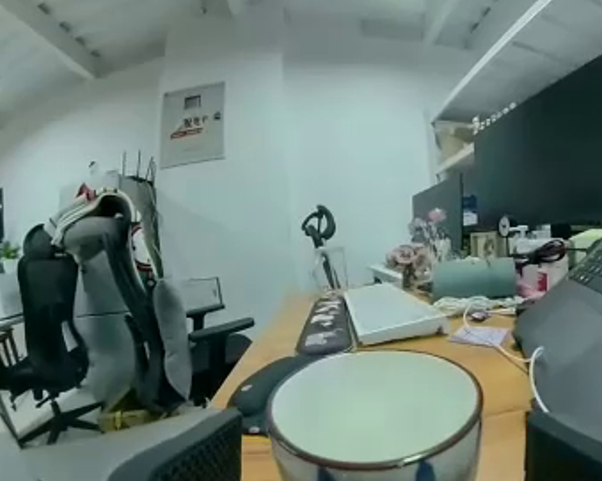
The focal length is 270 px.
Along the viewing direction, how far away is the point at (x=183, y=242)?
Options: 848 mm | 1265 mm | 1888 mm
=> 1888 mm
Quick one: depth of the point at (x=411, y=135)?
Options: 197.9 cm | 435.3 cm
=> 197.9 cm
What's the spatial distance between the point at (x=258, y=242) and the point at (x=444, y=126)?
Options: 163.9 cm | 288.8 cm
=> 163.9 cm
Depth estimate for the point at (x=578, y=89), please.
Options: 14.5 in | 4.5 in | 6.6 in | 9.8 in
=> 14.5 in
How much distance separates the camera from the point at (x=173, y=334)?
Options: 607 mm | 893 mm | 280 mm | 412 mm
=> 893 mm
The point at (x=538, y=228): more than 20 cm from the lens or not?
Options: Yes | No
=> Yes
